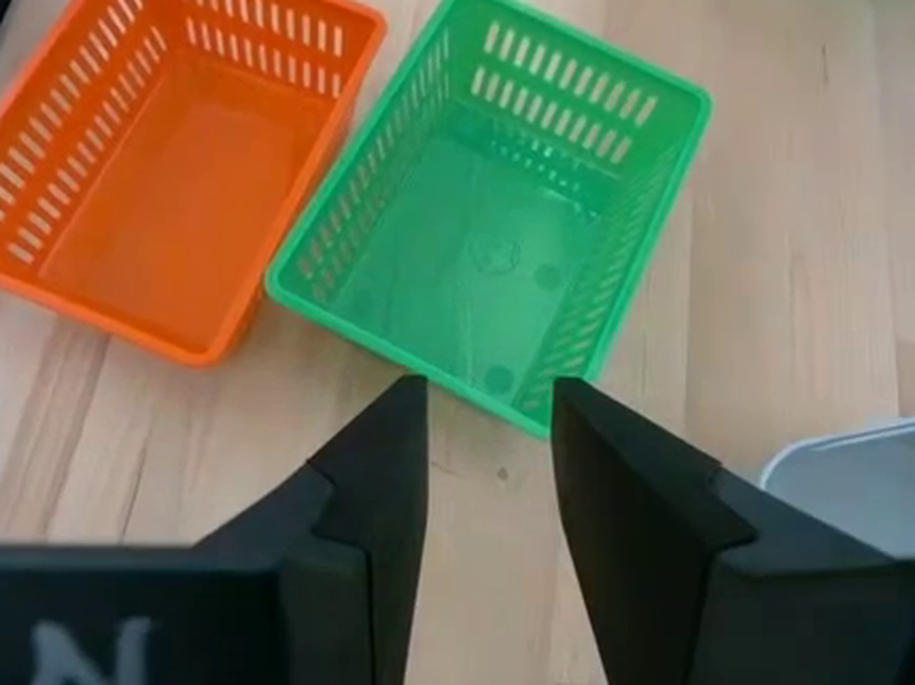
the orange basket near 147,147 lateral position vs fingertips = 13.1 centimetres to the left
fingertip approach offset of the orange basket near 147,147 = 21.0 centimetres
